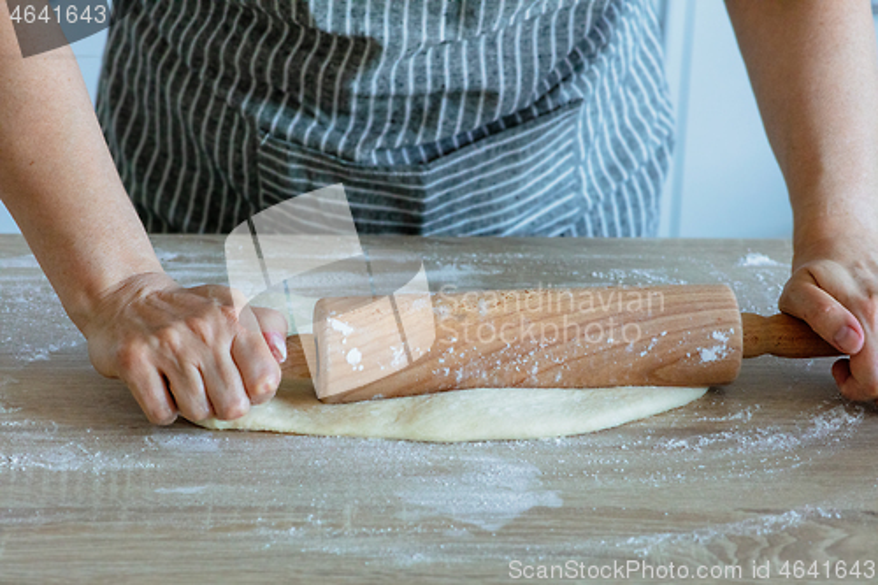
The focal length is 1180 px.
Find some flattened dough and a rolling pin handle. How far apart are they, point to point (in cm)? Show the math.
Flattened dough: pixel (460, 411), depth ≈ 67.1 cm
Rolling pin handle: pixel (782, 338), depth ≈ 71.6 cm
Offset across the image ≈ 19.9 cm
Depth offset = 71.6 - 67.1 = 4.5 cm
Distance = sqrt(offset across the image^2 + depth offset^2) = sqrt(19.9^2 + 4.5^2) = 20.4 cm
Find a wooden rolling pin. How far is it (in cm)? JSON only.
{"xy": [536, 343], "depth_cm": 69.0}
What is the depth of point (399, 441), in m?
0.66
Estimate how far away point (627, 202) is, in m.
1.00
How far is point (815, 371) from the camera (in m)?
0.74
